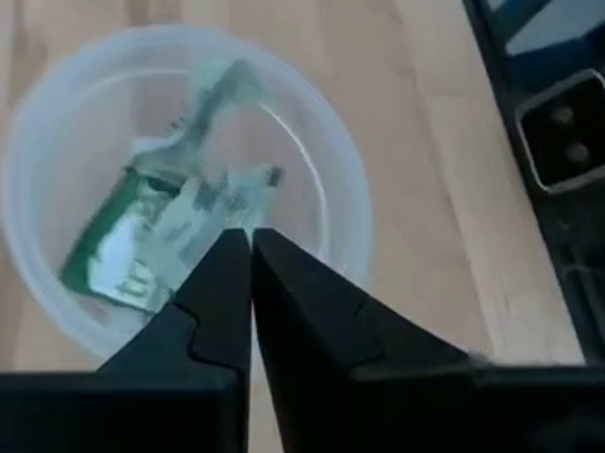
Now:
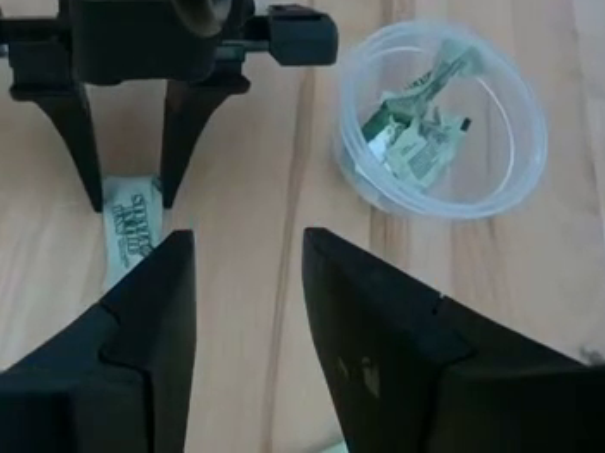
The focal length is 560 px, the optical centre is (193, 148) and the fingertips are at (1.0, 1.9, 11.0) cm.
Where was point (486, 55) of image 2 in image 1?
[261, 68]
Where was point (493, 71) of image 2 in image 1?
[275, 89]
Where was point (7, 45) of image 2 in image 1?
out of view
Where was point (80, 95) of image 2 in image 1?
out of view
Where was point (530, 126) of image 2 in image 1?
[338, 163]
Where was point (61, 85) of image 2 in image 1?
out of view
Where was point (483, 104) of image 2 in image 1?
[287, 136]
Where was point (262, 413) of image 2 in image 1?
out of view
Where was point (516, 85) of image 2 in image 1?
[308, 103]
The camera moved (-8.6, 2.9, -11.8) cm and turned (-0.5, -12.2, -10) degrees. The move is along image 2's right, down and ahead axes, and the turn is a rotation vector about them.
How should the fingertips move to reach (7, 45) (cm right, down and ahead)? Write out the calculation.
Same point in image 1: out of view, so can't triangulate
Estimated depth ≈ 22.3 cm
Right of the camera = (x - centre x) * depth / focal length = (7 - 193) * 22.3 / 560 = -7.4 cm
Down from the camera = (y - centre y) * depth / focal length = (45 - 148) * 22.3 / 560 = -4.1 cm
Offset = (right, down, depth) - fingertips = (-7.4, -4.1, 22.3) - (1.0, 1.9, 11.0) = (-8.4, -6.0, 11.3) cm
Between the fingers? no
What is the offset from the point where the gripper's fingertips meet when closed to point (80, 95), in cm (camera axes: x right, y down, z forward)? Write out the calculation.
Same point in image 1: out of view, so can't triangulate
Estimated depth ≈ 23.8 cm
Right of the camera = (x - centre x) * depth / focal length = (80 - 193) * 23.8 / 560 = -4.8 cm
Down from the camera = (y - centre y) * depth / focal length = (95 - 148) * 23.8 / 560 = -2.3 cm
Offset = (right, down, depth) - fingertips = (-4.8, -2.3, 23.8) - (1.0, 1.9, 11.0) = (-5.8, -4.2, 12.8) cm
Between the fingers? no
